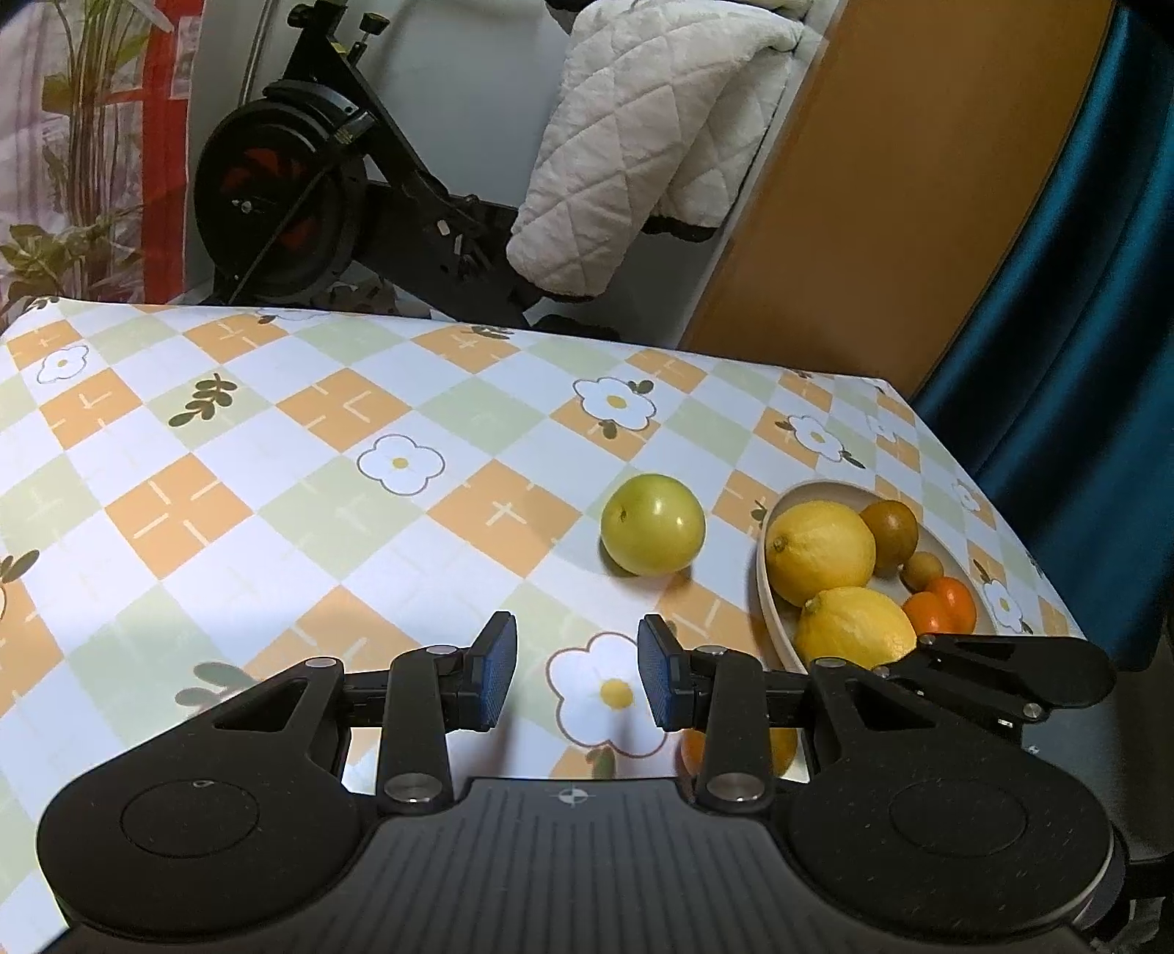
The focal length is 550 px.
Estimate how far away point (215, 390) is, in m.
0.251
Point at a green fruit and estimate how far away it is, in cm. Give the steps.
Pixel: (654, 521)
Edge pixels: (601, 525), (704, 525)
Size in the image = 704 - 601 = 103 px
Real size ≈ 4.6 cm
Depth = focal length * real size / size in the image = 550 * 4.6 / 103 = 24.6 cm
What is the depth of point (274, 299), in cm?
102.2
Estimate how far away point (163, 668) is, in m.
0.151
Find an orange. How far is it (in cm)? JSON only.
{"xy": [952, 591], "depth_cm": 26.7}
